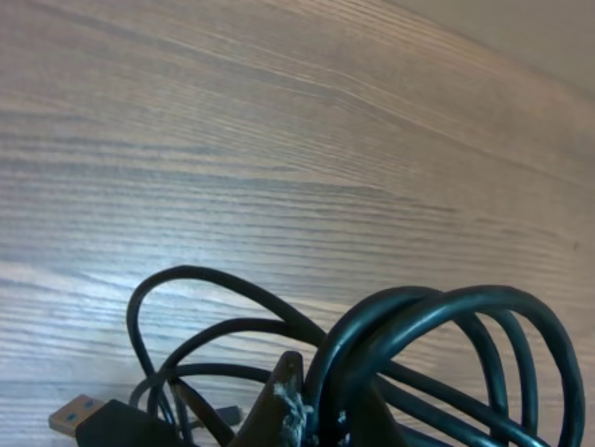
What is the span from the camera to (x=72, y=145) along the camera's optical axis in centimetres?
34.3

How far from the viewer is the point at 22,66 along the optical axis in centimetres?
34.6

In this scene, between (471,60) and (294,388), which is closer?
(294,388)

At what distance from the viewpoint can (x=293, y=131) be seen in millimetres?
422

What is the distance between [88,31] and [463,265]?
411 millimetres

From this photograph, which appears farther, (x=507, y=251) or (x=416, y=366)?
(x=507, y=251)

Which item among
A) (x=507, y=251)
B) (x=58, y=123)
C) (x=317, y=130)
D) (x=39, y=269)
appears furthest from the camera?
(x=507, y=251)

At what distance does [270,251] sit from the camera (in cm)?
37.7

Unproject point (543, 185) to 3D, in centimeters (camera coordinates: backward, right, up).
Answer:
(-54.5, 32.0, 4.9)

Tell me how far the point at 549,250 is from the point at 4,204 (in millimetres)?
549

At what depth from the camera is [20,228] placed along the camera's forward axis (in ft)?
1.03

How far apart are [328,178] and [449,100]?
0.21m

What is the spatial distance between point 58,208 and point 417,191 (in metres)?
0.33

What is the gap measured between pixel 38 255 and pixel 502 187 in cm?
47.6

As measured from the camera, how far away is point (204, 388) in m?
0.33

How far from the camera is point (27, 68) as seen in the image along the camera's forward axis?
34.8 cm

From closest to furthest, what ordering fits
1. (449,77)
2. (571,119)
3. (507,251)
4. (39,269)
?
(39,269), (507,251), (449,77), (571,119)

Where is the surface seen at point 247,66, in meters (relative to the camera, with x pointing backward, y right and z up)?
(-0.423, -0.047, 0.149)

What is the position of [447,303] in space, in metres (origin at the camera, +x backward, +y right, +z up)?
(-0.086, 0.030, -0.016)

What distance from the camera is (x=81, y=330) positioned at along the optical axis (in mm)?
310

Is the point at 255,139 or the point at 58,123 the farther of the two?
the point at 255,139

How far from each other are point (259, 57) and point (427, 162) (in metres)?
0.21

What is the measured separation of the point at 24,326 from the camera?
0.980 feet
